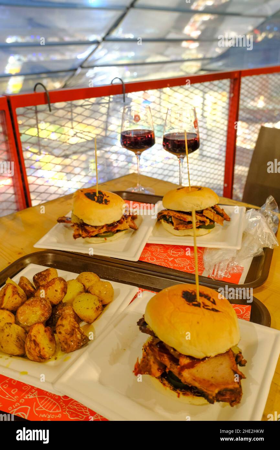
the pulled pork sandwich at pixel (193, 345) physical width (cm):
12.1
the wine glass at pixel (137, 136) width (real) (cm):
7.3
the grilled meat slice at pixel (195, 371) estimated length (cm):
10.7
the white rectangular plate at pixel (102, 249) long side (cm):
19.8
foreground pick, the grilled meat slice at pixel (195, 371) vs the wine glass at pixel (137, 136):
grilled meat slice
